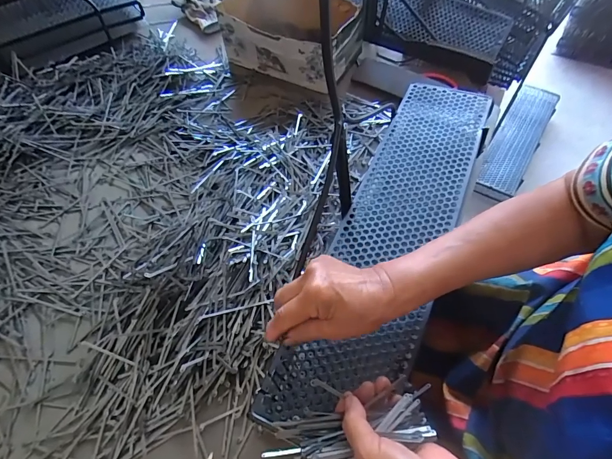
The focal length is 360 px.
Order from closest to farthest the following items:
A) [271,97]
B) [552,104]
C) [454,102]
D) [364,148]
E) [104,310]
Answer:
[104,310], [454,102], [364,148], [271,97], [552,104]

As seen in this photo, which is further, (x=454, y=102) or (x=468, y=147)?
(x=454, y=102)

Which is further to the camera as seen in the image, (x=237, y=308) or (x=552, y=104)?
(x=552, y=104)

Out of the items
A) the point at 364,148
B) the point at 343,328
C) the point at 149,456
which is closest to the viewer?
the point at 343,328

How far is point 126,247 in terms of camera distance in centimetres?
58.5

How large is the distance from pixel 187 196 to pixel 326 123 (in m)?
0.303

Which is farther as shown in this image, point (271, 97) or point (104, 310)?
point (271, 97)

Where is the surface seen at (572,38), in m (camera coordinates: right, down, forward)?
(1.148, -0.822, 1.543)

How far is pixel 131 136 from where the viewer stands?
0.728m

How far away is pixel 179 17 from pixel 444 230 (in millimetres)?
906

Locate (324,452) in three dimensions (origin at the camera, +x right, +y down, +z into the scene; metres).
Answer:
(0.016, 0.188, 0.305)

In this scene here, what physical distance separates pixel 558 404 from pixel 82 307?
57.2 centimetres

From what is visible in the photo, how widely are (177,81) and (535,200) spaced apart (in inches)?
29.01

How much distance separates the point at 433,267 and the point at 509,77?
0.956 meters

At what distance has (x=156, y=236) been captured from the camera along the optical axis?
1.940 ft

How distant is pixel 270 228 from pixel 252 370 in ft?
0.656

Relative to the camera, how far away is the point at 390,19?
837mm

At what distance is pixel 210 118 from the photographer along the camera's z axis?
29.58 inches

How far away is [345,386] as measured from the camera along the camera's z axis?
1.247ft

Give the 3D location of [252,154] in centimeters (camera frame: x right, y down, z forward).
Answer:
(-9.9, -14.1, 67.1)

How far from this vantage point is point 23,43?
78.5 cm

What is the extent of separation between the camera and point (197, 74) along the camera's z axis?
0.821m

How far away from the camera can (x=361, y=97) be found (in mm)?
751
